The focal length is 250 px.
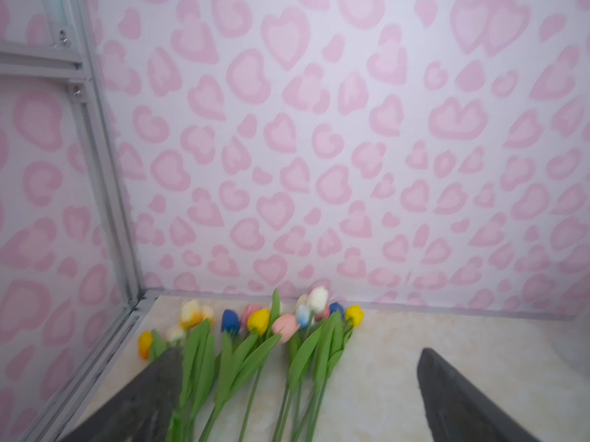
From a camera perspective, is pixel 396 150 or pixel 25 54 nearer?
pixel 25 54

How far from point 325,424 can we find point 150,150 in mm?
487

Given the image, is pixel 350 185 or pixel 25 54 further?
pixel 350 185

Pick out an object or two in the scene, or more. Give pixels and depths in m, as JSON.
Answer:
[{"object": "flowers", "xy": [259, 344], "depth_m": 0.410}]

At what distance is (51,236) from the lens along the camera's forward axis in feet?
1.192

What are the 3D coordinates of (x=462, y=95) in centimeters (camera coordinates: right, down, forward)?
(27.7, -19.3, 40.6)

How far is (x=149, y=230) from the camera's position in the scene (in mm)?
497

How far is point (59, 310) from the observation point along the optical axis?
0.383m

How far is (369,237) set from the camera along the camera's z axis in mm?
508

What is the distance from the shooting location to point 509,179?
1.516ft

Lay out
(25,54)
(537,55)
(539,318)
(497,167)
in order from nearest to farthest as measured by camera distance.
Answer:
(25,54) < (537,55) < (497,167) < (539,318)

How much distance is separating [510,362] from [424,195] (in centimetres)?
32.6

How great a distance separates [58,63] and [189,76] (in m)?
0.158

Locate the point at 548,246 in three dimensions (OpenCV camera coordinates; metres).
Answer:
(0.538, 0.050, 0.520)

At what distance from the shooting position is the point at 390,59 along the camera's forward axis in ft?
1.262

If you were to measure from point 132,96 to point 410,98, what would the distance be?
1.480 ft

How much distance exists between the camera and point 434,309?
0.557 m

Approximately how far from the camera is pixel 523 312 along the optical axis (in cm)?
58.8
